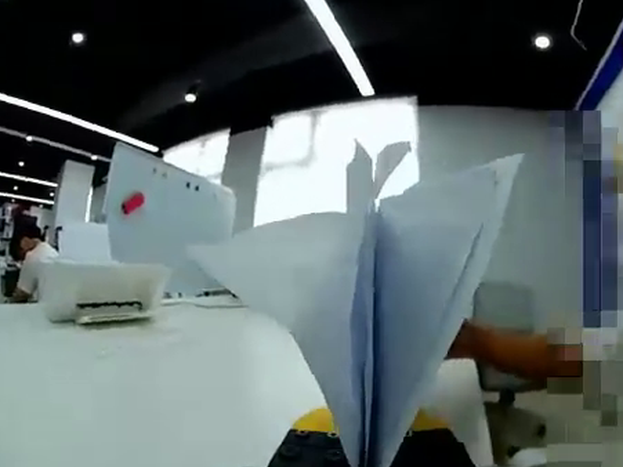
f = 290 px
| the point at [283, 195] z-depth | 3.24 metres. |
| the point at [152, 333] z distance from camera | 0.59 metres. |
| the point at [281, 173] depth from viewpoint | 3.33 metres. |
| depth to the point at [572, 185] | 1.76 metres. |
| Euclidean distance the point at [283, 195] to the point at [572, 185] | 2.95 metres. |
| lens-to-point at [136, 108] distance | 3.16 metres. |
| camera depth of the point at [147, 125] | 3.69 metres. |
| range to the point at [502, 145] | 2.19 metres. |
